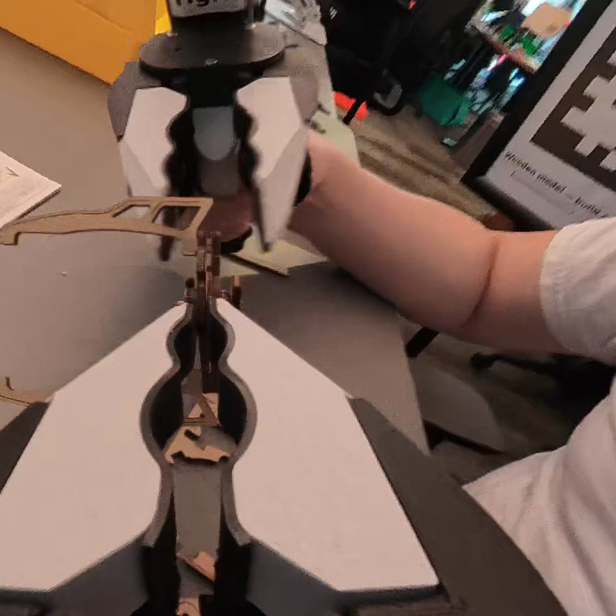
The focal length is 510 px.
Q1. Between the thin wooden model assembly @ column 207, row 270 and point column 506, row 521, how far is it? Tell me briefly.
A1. Somewhere around 32.7 centimetres.

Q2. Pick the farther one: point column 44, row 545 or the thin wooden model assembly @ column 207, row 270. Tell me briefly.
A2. The thin wooden model assembly @ column 207, row 270, I'd say.

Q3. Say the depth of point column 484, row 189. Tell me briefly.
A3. It's 85.4 centimetres away.

